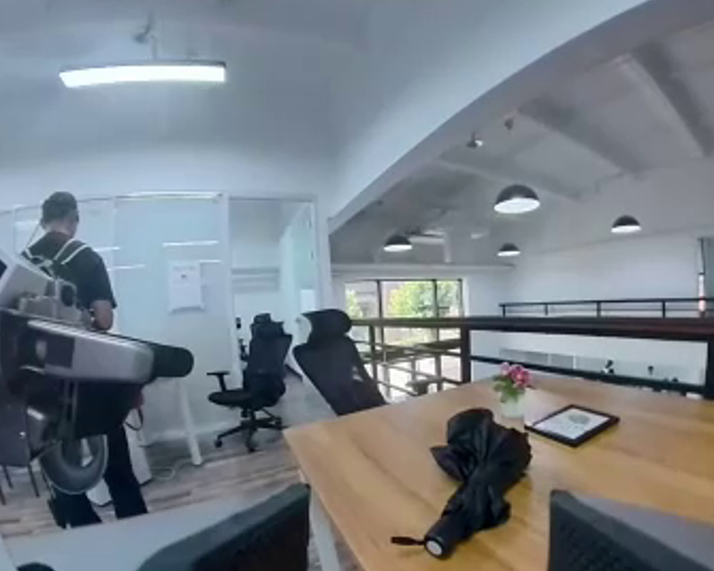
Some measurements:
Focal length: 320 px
### Please tell me the depth of the umbrella at x=474, y=467 as seen from the camera.
0.43 m

### I'd like to know the distance between the umbrella at x=474, y=467 and point x=310, y=79.
3.95 m

### Say whether point x=629, y=286 is located less than 2 m from the camera that shot this. (yes/no)
no

### How far away from the viewer does point x=216, y=299 sit?
3.23 m

### whats closer to the camera point x=585, y=390 or point x=310, y=79
point x=585, y=390

### Straight-line distance, point x=216, y=299 to point x=629, y=286?
6.73 m

### I'd like to know which is nearer the camera: point x=602, y=258 or point x=629, y=439.
point x=629, y=439

